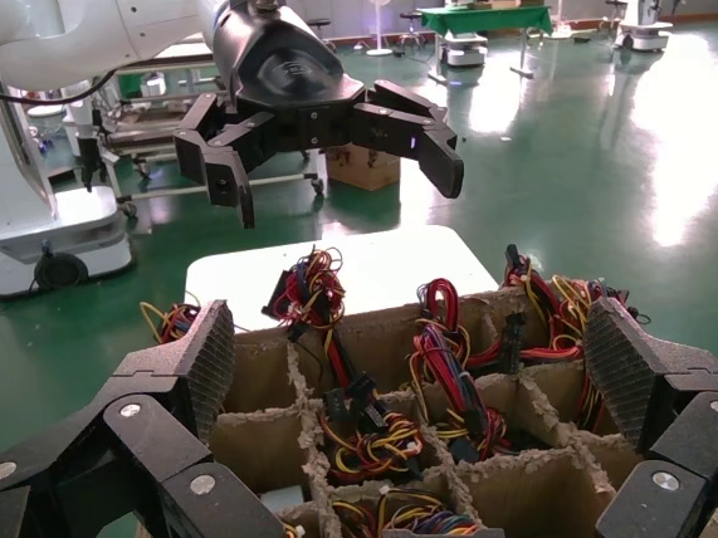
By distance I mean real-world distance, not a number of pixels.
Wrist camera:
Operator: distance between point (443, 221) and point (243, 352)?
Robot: About 8.3 feet.
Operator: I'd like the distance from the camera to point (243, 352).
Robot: About 1.6 feet.
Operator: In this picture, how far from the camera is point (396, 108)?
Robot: 1.1 feet.
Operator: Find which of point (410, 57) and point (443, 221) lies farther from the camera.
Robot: Probably point (410, 57).
